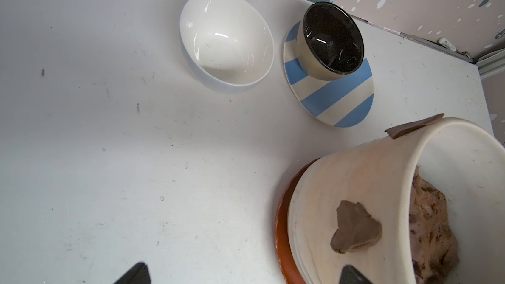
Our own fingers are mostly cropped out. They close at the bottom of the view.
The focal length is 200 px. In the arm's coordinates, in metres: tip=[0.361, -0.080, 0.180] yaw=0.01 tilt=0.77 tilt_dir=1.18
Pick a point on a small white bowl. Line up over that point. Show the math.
Small white bowl: pixel (224, 30)
Spot straight below the gripper: (198, 233)
Gap right in the image ~ 0.019 m
Gap up in the image ~ 0.252 m
Image right, in the arm's axes = (cos(yaw), sin(yaw)) = (cos(0.01), sin(0.01)) = (1.000, 0.010)
Image up, in the arm's axes = (-sin(yaw), cos(yaw)) = (-0.010, 1.000)
Move = gap right * image right + gap up * image up = 0.019 * (1.000, 0.010) + 0.252 * (-0.010, 1.000) = (0.016, 0.252) m
New position = tip + move = (0.361, -0.080) + (0.016, 0.252) = (0.377, 0.172) m
Distance to move = sqrt(0.016**2 + 0.252**2) = 0.253 m
Lined up already (within 0.02 m)? 0.253 >= 0.02, so no
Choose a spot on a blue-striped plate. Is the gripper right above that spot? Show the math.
Blue-striped plate: pixel (338, 101)
Spot straight below the gripper: (198, 233)
Gap right in the image ~ 0.238 m
Gap up in the image ~ 0.206 m
Image right, in the arm's axes = (cos(yaw), sin(yaw)) = (cos(0.01), sin(0.01)) = (1.000, 0.010)
Image up, in the arm's axes = (-sin(yaw), cos(yaw)) = (-0.010, 1.000)
Move = gap right * image right + gap up * image up = 0.238 * (1.000, 0.010) + 0.206 * (-0.010, 1.000) = (0.236, 0.208) m
New position = tip + move = (0.361, -0.080) + (0.236, 0.208) = (0.597, 0.128) m
Distance to move = sqrt(0.236**2 + 0.208**2) = 0.315 m
Lined up (within 0.02 m)? 0.315 >= 0.02, so no
